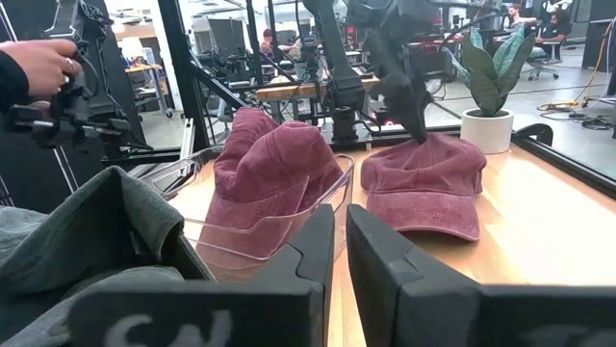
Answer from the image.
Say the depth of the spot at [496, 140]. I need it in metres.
around 0.634 m
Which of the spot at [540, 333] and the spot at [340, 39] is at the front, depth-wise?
the spot at [540, 333]
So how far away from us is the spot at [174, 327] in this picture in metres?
around 0.036 m
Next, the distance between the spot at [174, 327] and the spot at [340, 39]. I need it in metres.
around 0.735 m
